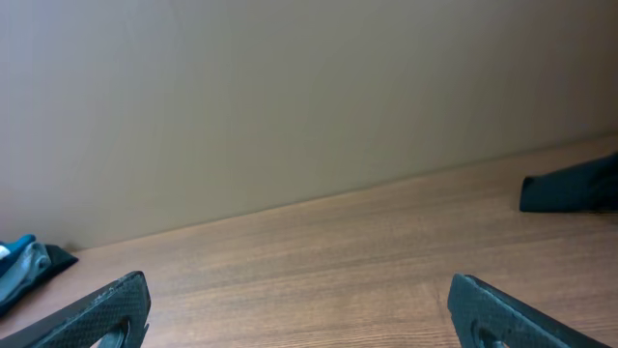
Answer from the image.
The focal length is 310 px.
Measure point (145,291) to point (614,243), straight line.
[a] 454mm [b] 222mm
a
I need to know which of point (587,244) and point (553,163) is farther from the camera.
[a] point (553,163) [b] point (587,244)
a
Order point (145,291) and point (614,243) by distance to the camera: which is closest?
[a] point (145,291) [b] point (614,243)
a
